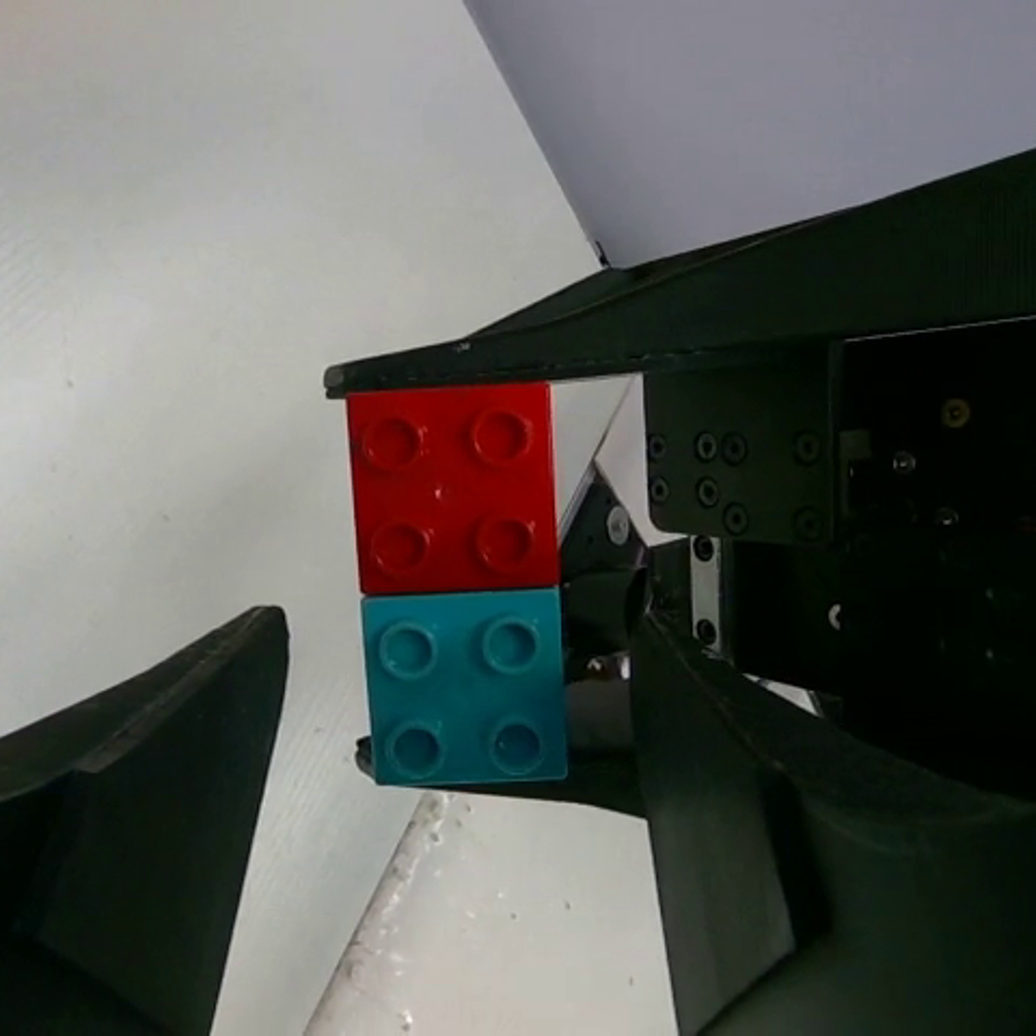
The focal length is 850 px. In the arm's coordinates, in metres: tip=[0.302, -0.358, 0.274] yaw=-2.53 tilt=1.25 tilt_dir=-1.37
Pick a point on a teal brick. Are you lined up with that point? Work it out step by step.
Teal brick: at (462, 687)
Going straight down, the gripper lands at: (452, 627)
Error right in the picture: about -0.010 m
Error up in the picture: about -0.010 m
Picture right, in the arm's axes = (cos(yaw), sin(yaw)) = (cos(-2.53), sin(-2.53)) = (-0.819, -0.574)
Picture up, in the arm's axes = (-sin(yaw), cos(yaw)) = (0.574, -0.819)
Move = error right * picture right + error up * picture up = -0.010 * (-0.819, -0.574) + (-0.010) * (0.574, -0.819) = (0.002, 0.014) m
New position = tip + move = (0.302, -0.358) + (0.002, 0.014) = (0.304, -0.344) m
Distance to move = sqrt(0.002^2 + 0.014^2) = 0.014 m
Lined up (within 0.02 m)? 0.014 < 0.02, so yes
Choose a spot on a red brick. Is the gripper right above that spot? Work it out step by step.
Red brick: at (456, 493)
Going straight down, the gripper lands at: (452, 627)
Error right in the picture: about -0.017 m
Error up in the picture: about 0.019 m
Picture right, in the arm's axes = (cos(yaw), sin(yaw)) = (cos(-2.53), sin(-2.53)) = (-0.819, -0.574)
Picture up, in the arm's axes = (-sin(yaw), cos(yaw)) = (0.574, -0.819)
Move = error right * picture right + error up * picture up = -0.017 * (-0.819, -0.574) + 0.019 * (0.574, -0.819) = (0.025, -0.006) m
New position = tip + move = (0.302, -0.358) + (0.025, -0.006) = (0.327, -0.364) m
Distance to move = sqrt(0.025^2 + (-0.006)^2) = 0.026 m
Lined up (within 0.02 m)? 0.026 >= 0.02, so no
